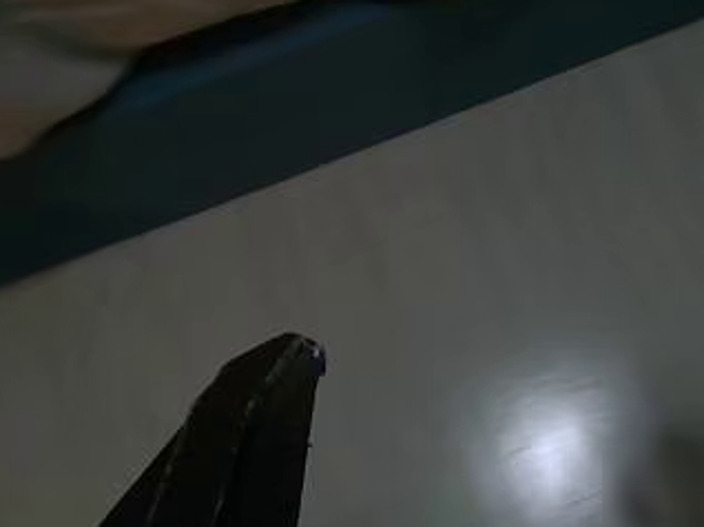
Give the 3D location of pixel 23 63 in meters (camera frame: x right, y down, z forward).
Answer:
(-0.174, -0.108, 0.511)

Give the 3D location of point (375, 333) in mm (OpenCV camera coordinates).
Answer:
(21, 55, 736)

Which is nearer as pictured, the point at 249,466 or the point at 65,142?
the point at 249,466

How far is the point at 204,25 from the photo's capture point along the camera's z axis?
560 millimetres

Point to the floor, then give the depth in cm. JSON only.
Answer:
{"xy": [638, 204], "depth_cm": 75.0}

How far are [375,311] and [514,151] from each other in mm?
184

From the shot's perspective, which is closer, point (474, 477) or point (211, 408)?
point (211, 408)

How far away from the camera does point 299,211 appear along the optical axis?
0.779 m

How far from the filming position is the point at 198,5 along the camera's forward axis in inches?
20.88

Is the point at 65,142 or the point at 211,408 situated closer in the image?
the point at 211,408

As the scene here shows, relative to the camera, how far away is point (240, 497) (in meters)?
0.082

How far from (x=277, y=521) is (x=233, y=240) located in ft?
2.299

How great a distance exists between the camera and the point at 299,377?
0.385 ft

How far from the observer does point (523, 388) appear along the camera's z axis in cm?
70.4

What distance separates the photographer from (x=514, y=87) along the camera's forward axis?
2.552ft

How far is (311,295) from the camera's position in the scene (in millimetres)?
756

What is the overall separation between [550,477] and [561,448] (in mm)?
24

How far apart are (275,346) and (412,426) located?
60.6 centimetres
